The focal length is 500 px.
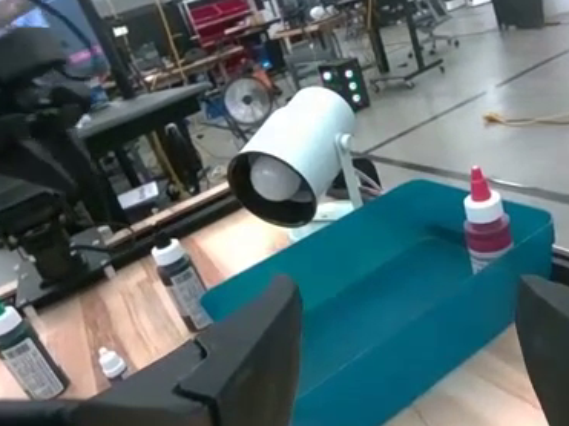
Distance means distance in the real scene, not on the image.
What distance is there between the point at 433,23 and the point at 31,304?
4.721 m

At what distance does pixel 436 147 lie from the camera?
3.179 metres

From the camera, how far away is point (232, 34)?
4567mm

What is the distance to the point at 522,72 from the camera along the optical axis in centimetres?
388.3

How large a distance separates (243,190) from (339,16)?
4.346m

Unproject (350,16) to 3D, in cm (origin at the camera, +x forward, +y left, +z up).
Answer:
(451.3, -61.5, 181.3)

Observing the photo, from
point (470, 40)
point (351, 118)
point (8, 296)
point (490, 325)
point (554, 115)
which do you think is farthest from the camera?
point (470, 40)

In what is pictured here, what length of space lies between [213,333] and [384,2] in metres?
4.874

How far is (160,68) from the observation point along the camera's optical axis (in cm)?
464.4

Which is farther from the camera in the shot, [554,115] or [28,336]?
[554,115]

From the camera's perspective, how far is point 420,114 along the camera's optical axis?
12.456 ft

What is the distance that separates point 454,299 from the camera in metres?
0.325

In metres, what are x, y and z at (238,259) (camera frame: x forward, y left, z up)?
(0.654, 0.055, -0.060)

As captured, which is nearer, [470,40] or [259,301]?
[259,301]

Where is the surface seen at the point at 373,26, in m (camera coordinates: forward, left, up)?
(4.516, -0.831, 1.726)

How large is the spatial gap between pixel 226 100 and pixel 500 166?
9.545 feet

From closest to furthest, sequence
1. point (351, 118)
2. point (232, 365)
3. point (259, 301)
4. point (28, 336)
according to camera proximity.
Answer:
point (232, 365)
point (259, 301)
point (28, 336)
point (351, 118)

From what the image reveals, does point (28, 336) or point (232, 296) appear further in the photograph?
point (28, 336)

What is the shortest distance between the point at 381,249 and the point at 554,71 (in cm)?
398.0

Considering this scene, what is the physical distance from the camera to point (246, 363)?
0.232ft

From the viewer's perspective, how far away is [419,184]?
50.5 centimetres

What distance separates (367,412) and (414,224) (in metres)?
0.248

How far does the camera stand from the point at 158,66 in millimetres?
4639
